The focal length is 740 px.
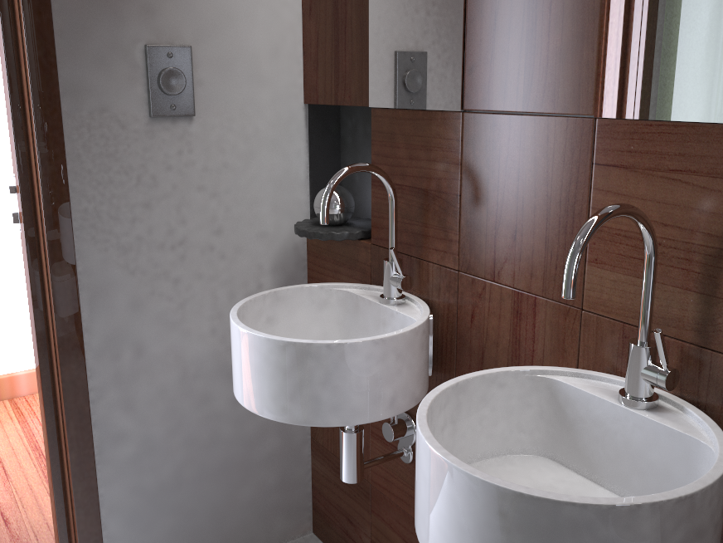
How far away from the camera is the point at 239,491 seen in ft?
6.77

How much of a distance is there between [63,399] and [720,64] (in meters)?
1.52

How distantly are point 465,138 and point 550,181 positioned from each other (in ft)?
0.75

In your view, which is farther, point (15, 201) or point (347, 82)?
point (15, 201)

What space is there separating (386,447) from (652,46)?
1130 mm

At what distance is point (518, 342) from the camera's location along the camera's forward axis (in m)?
1.38

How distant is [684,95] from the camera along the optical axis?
3.36 ft

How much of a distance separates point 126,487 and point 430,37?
1.32 meters

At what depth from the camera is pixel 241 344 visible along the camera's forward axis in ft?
4.69

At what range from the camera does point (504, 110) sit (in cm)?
132

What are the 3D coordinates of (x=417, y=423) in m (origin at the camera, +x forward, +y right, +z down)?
(1.02, 0.08, 0.21)

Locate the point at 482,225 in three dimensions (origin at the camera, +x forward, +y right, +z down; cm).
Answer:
(142, 23, -9)

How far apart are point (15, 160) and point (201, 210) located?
0.43 metres

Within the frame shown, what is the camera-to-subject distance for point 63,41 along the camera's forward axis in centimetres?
157

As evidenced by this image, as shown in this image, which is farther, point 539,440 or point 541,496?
point 539,440

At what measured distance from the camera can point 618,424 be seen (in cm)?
111

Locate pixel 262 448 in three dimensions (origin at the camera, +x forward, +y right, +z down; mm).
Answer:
(2077, -279, 498)

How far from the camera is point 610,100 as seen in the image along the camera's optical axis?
113cm

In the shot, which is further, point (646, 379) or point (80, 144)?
point (80, 144)

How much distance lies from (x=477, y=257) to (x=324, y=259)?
0.60 m

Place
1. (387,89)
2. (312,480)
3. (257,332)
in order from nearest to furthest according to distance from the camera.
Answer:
(257,332), (387,89), (312,480)

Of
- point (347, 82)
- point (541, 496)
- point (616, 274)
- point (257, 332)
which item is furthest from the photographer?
point (347, 82)

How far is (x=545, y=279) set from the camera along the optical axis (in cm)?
130
